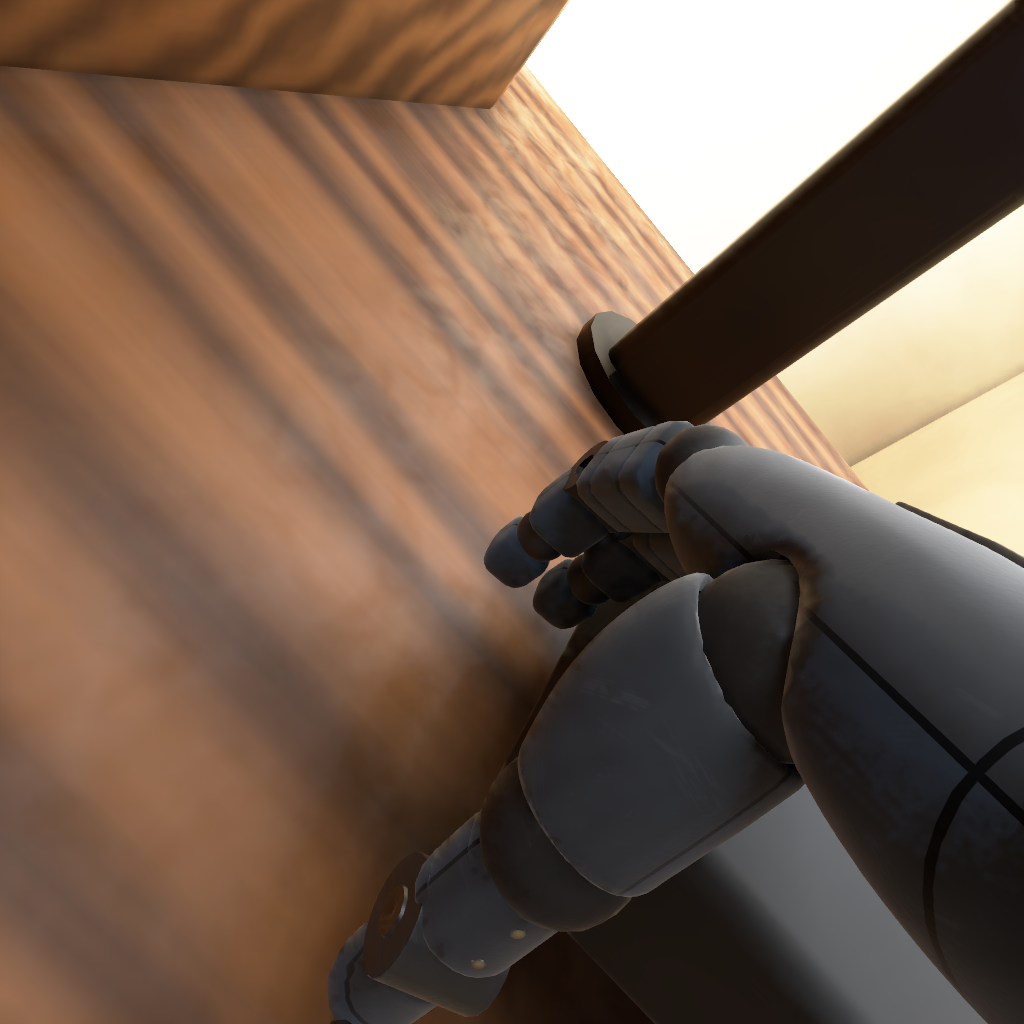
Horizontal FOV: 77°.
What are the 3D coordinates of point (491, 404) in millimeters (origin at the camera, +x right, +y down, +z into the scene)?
(-9, -47, 282)

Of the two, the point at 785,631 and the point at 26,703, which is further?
the point at 26,703

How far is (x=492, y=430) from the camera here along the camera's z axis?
0.272 metres

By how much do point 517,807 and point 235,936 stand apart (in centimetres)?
8.5

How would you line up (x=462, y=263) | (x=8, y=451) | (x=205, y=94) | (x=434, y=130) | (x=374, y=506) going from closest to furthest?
(x=8, y=451) < (x=374, y=506) < (x=205, y=94) < (x=462, y=263) < (x=434, y=130)

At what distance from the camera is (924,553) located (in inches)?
2.41

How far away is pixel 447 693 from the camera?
19.0 centimetres

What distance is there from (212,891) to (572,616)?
0.104 m

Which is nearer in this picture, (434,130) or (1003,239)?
(434,130)

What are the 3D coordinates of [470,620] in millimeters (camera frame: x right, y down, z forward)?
(-14, 36, 210)

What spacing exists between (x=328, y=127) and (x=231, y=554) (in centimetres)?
24.3

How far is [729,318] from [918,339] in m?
1.961

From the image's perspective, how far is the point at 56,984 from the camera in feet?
0.354

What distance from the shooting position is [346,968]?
4.01 inches

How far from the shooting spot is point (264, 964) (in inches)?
5.04

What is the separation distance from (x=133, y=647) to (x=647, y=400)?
28.7 centimetres

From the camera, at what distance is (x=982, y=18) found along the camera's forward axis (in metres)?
1.537

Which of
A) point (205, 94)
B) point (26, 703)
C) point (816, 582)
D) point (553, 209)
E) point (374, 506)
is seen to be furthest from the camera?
point (553, 209)

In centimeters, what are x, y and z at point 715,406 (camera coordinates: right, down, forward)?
(11.1, -5.7, 34.7)

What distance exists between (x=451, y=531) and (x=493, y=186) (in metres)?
0.281

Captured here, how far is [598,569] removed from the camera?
166 mm

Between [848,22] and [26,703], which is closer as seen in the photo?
[26,703]

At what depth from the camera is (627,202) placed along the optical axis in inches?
23.70
